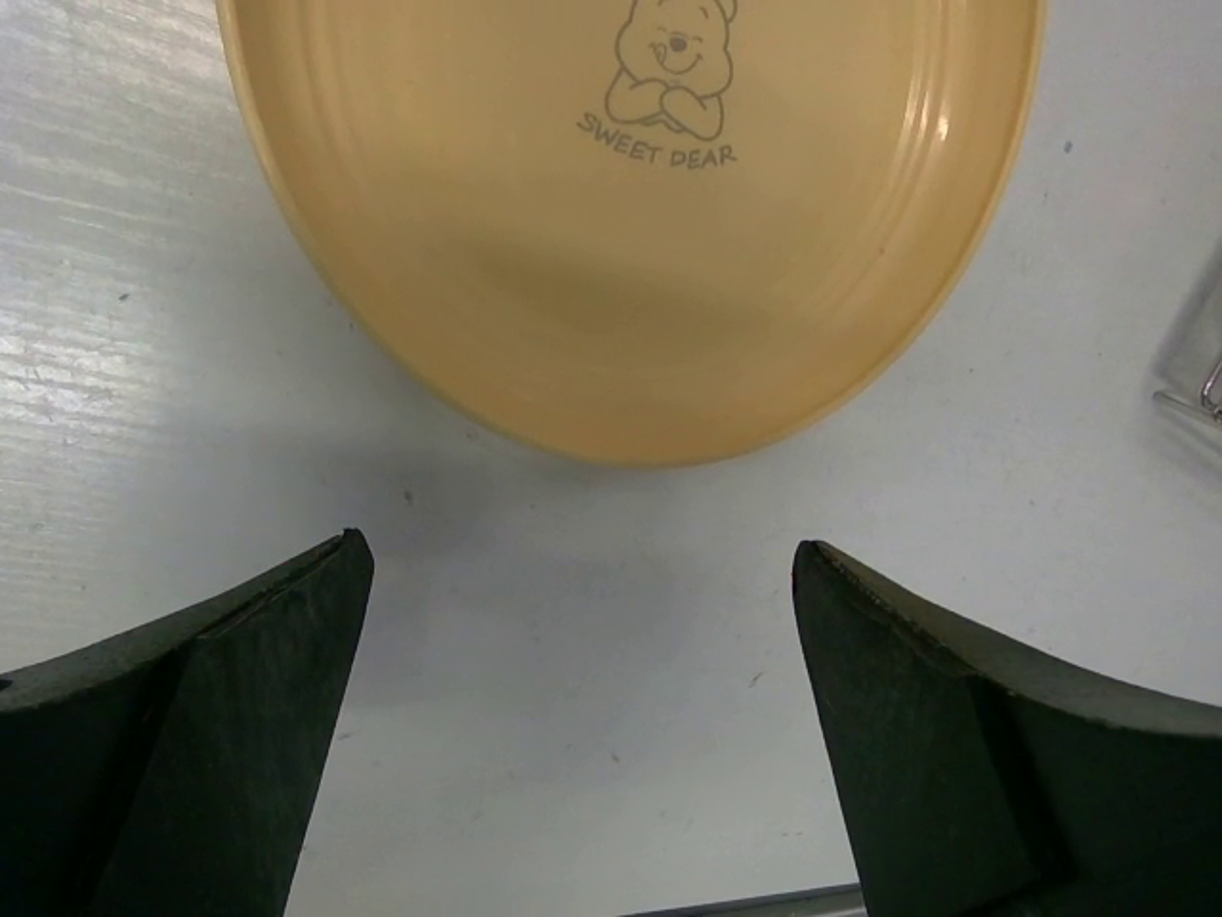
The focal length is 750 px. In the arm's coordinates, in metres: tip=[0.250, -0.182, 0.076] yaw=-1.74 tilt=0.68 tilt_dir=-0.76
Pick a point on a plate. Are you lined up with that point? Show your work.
Plate: pixel (646, 228)
Going straight down, the gripper lands at: (489, 454)
Offset right in the picture ≈ 0.044 m
Offset up in the picture ≈ 0.060 m
Picture right, in the arm's axes = (cos(yaw), sin(yaw)) = (cos(-1.74), sin(-1.74)) = (-0.168, -0.986)
Picture up, in the arm's axes = (-sin(yaw), cos(yaw)) = (0.986, -0.168)
Move = offset right × picture right + offset up × picture up = 0.044 × (-0.168, -0.986) + 0.060 × (0.986, -0.168) = (0.052, -0.053) m
New position = tip + move = (0.250, -0.182) + (0.052, -0.053) = (0.302, -0.235) m
Distance to move = √(0.052² + (-0.053)²) = 0.074 m
Lined up (within 0.02 m)? 0.074 ≥ 0.02, so no
